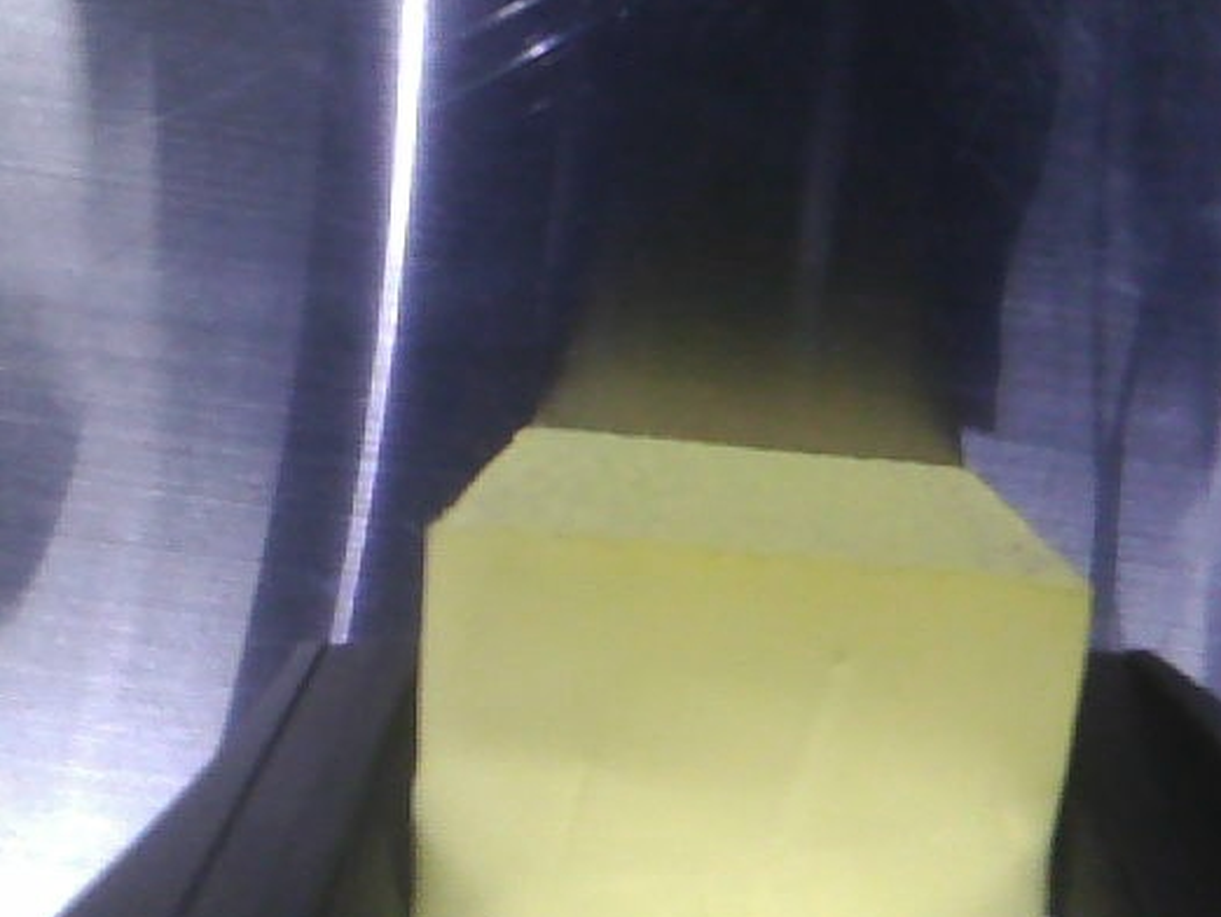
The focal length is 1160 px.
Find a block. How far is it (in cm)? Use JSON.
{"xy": [735, 721], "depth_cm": 8.5}
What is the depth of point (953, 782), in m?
0.087
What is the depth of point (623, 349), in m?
0.146
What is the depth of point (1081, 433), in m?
0.146
